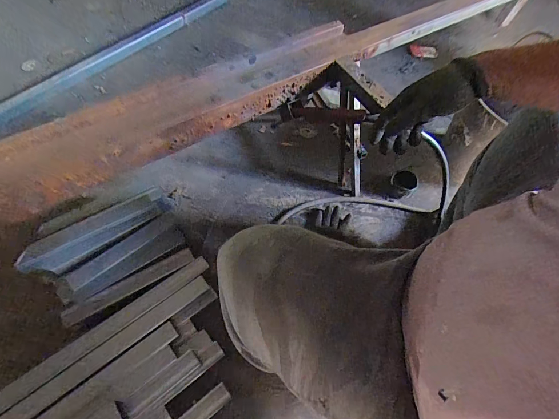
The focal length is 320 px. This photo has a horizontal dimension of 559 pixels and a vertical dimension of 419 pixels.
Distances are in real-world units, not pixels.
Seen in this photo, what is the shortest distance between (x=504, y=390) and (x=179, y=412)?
2.165ft

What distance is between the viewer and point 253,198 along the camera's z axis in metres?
0.974

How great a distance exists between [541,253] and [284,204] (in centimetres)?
74.5

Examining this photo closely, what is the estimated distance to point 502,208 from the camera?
1.299 ft

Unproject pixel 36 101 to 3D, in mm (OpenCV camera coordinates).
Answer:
(-804, -357, 1059)

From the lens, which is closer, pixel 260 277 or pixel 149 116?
pixel 260 277

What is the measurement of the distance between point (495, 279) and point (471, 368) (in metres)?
0.086

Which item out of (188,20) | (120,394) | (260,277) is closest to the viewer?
(260,277)

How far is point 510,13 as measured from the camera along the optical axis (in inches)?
56.97

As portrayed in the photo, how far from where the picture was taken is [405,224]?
0.960 meters

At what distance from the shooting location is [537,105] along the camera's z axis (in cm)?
47.7

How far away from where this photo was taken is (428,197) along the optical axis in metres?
1.016

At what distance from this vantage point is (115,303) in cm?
72.9

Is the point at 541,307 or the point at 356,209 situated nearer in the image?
the point at 541,307

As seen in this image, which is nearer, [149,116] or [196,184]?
[149,116]

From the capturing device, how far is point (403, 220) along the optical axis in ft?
3.174

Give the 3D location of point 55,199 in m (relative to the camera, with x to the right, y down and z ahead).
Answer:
(-0.420, -0.019, 0.598)

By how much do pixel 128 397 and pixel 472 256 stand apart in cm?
65.1

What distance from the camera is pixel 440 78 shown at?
1.606ft

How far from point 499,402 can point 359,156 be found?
31.48 inches

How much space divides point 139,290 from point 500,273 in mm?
714

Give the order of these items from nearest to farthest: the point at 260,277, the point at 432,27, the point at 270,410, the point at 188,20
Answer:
1. the point at 260,277
2. the point at 270,410
3. the point at 432,27
4. the point at 188,20

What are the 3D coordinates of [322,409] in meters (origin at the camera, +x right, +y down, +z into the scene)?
(0.047, 0.220, 0.351)
